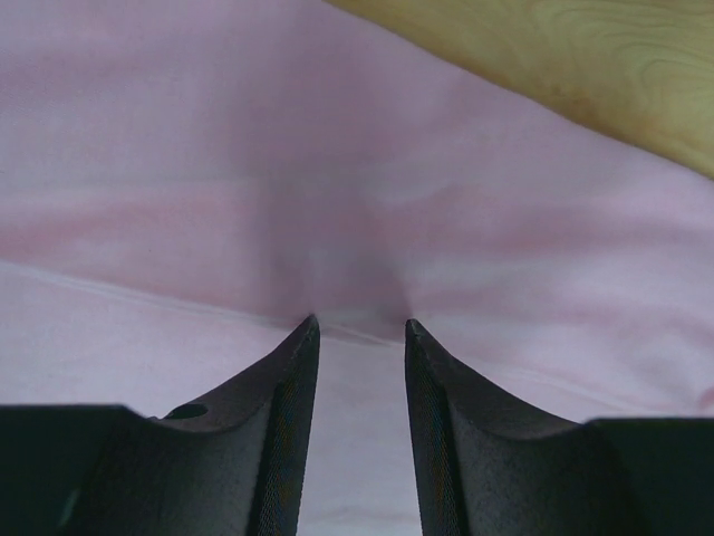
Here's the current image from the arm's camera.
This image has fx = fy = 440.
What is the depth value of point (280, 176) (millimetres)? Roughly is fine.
128 mm

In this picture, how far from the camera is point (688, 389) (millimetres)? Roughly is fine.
198 mm

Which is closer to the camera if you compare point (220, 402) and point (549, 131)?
point (220, 402)

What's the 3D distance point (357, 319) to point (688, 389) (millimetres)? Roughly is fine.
162 mm

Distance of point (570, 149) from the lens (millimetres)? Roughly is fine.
134 mm

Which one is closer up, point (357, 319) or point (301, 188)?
point (301, 188)

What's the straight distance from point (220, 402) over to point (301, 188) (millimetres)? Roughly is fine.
72 mm

